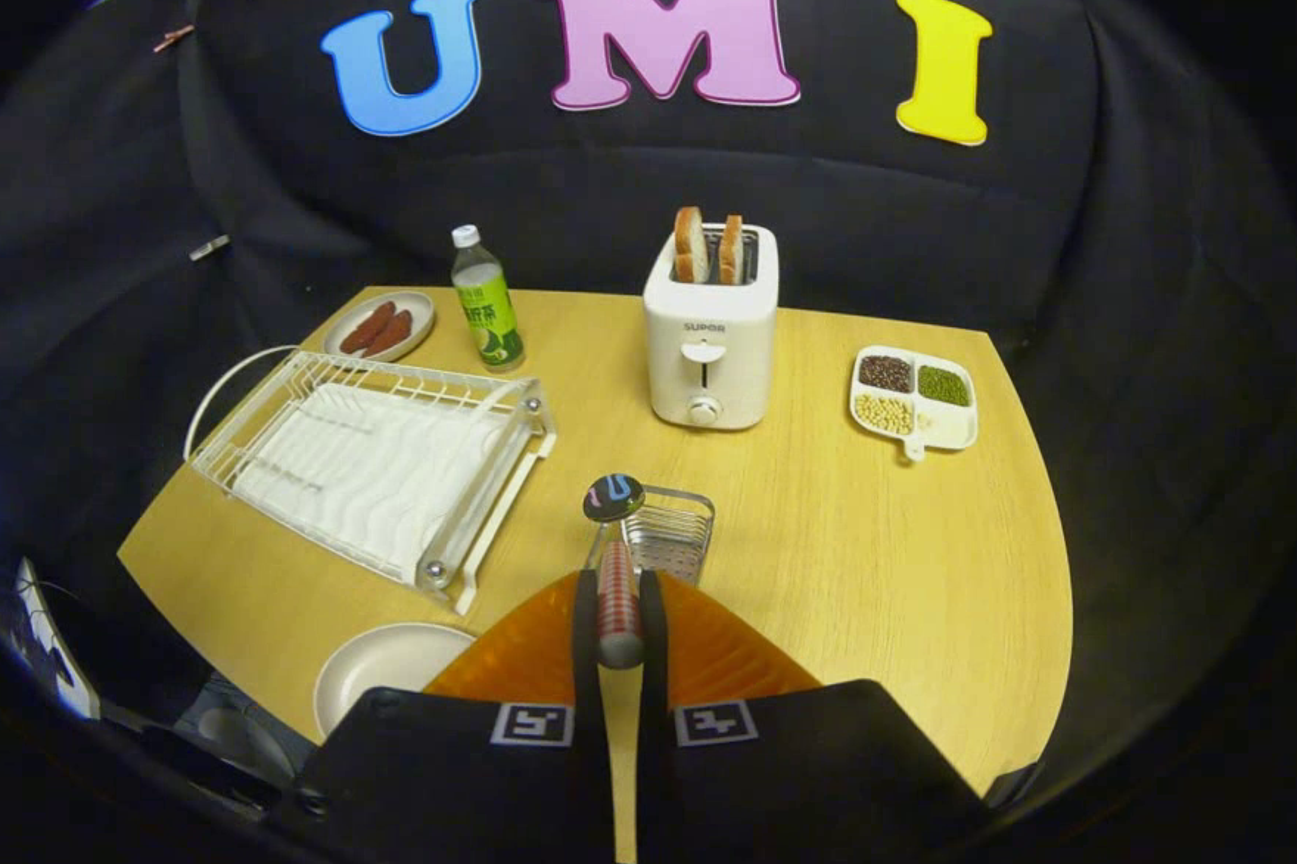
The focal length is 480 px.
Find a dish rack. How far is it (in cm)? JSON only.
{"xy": [379, 454], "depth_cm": 49.1}
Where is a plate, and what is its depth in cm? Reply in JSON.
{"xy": [392, 656], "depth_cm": 30.2}
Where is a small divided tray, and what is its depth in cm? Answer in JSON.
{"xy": [902, 410], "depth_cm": 44.9}
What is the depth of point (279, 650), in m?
0.302
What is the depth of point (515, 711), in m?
0.063
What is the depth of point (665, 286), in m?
0.433
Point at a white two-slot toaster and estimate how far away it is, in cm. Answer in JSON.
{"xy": [706, 317], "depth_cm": 39.7}
